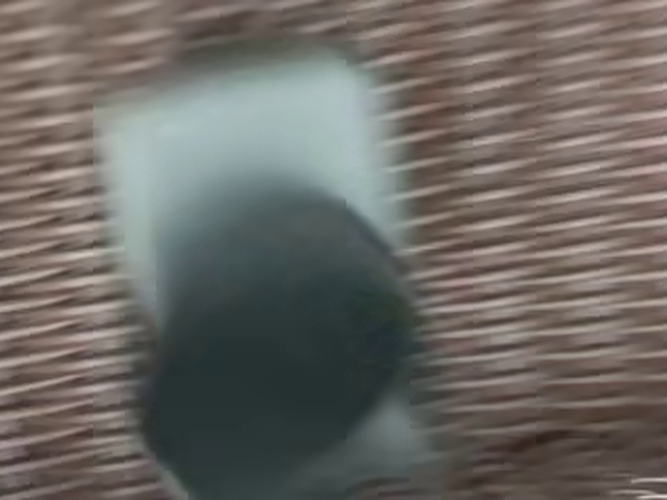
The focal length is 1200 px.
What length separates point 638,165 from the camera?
10.23 inches

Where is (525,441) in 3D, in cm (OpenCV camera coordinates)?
(4.2, 4.2, 26.6)

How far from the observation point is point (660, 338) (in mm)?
266

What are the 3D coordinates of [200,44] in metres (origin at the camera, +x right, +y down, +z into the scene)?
(-0.028, -0.043, 0.252)

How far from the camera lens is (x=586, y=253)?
26.2 cm

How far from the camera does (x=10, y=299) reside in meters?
0.258

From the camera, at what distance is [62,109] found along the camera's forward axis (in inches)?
9.96

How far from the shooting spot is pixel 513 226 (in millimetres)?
260

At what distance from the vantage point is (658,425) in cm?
26.7

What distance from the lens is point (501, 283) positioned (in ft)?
0.857

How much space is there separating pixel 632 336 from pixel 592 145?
0.044 meters

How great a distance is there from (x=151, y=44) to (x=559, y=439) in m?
0.123

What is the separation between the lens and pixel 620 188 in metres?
0.260

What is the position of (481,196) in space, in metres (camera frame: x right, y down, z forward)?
(0.032, -0.012, 0.259)
